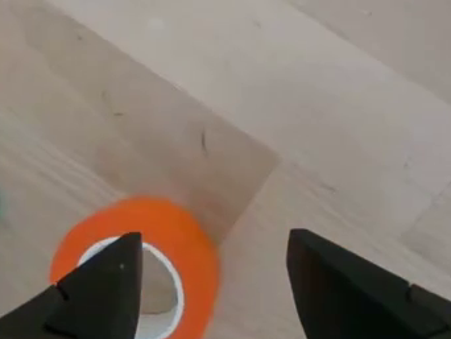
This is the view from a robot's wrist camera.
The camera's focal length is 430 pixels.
how far from the orange tape roll at (169, 331) are the gripper tips right now
Round it.
approximately 2 inches
